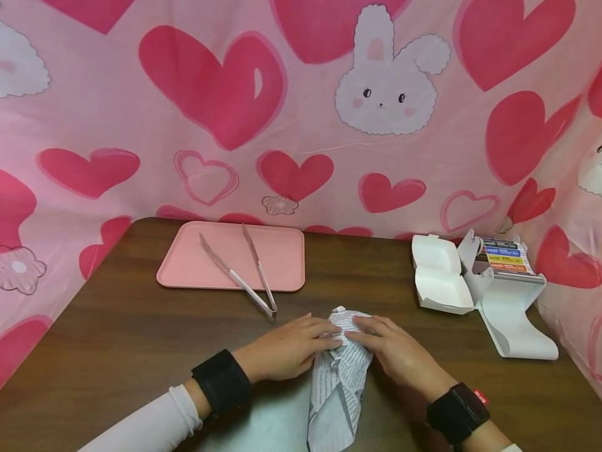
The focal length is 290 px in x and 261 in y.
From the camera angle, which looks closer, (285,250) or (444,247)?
(285,250)

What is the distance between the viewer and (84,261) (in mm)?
620

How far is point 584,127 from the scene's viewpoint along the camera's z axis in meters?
0.561

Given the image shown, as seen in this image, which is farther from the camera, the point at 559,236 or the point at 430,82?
the point at 559,236

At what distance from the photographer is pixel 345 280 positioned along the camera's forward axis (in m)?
0.683

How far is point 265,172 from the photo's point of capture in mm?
634

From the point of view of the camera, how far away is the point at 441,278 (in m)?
0.691

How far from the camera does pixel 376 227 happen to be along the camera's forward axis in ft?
2.542

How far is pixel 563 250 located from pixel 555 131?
0.278m

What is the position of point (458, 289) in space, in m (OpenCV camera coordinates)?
(0.380, 0.169, 0.680)

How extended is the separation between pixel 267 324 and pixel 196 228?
0.316 meters

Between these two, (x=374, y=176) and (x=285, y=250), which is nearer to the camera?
(x=374, y=176)

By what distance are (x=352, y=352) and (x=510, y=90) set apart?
1.882 feet

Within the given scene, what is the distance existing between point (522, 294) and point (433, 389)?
0.384 m

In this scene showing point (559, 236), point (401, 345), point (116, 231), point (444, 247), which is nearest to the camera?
point (401, 345)

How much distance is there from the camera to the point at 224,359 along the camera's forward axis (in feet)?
1.325

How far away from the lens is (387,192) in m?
0.658

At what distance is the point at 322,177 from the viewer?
0.634 meters

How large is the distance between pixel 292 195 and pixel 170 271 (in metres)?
0.316

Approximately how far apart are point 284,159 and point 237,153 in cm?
9.3

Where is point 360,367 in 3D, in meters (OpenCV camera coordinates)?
(0.099, 0.262, 0.485)

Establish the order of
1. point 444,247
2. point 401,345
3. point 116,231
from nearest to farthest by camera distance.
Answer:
point 401,345, point 116,231, point 444,247

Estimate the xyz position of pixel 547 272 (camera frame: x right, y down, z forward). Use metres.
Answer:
(0.570, 0.118, 0.635)
